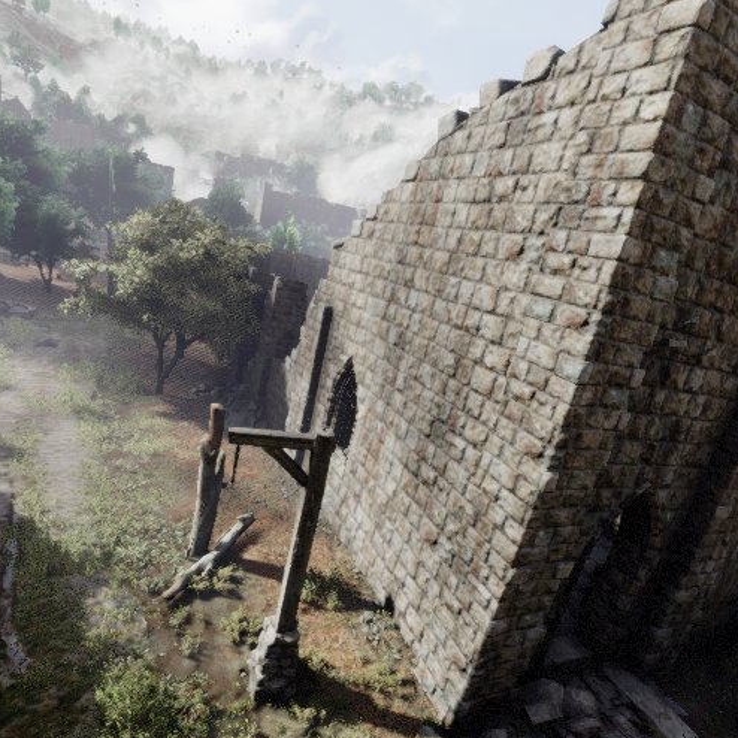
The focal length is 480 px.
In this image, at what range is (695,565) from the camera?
982 cm

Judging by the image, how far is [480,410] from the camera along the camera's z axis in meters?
8.73

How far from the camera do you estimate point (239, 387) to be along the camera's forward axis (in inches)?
879

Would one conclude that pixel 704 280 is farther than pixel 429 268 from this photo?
No

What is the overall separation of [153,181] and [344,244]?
5270cm

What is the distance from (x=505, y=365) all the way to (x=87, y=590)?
922cm

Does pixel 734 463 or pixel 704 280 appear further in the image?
pixel 734 463

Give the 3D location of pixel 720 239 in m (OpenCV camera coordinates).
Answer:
(5.44, -1.99, 7.58)

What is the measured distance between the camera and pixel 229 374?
26.9 metres

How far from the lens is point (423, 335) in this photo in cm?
1059

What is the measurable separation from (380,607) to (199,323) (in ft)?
43.5

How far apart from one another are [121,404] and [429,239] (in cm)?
1494

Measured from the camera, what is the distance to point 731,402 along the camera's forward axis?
362 inches

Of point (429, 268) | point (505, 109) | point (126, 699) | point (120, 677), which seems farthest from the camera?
point (429, 268)

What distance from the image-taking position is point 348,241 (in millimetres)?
14353

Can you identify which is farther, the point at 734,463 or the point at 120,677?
the point at 734,463

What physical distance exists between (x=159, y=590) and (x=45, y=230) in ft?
114

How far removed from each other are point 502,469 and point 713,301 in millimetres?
4428

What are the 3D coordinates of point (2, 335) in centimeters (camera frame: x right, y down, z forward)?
(-1923, -174, 2463)

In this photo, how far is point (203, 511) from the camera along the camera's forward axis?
10.8 meters

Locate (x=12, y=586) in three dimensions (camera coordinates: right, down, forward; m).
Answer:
(-6.97, 4.26, 9.08)

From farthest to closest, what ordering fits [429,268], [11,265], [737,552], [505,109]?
[11,265], [737,552], [429,268], [505,109]

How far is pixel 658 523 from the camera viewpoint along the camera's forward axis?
9345mm
